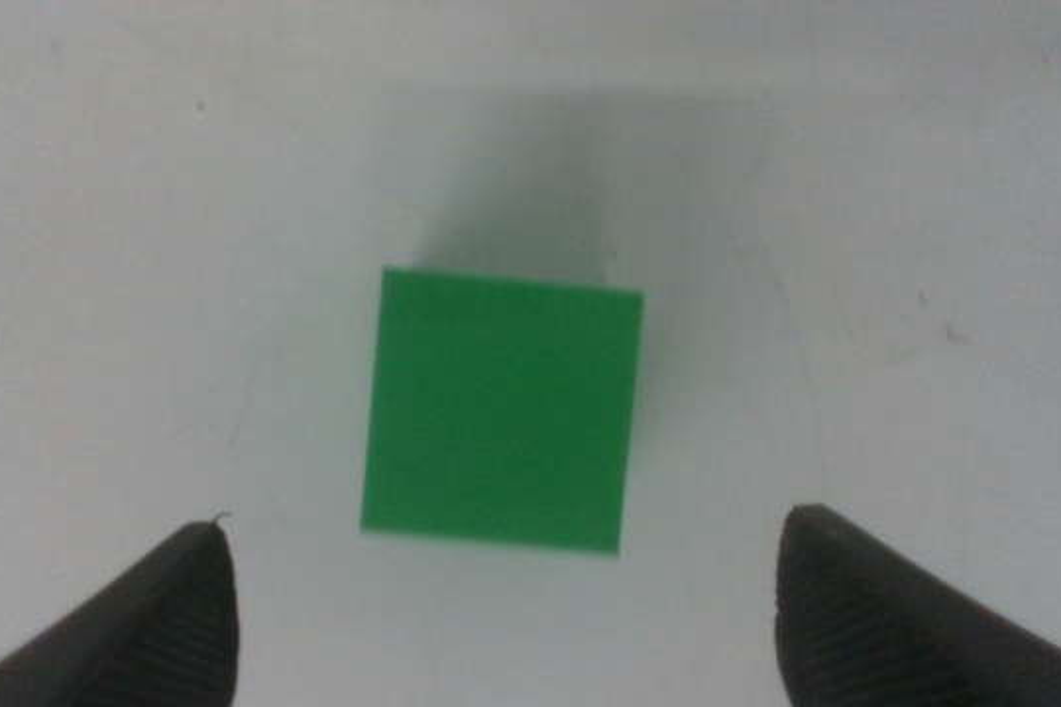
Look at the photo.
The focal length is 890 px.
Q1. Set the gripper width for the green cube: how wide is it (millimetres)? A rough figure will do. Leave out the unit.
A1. 51

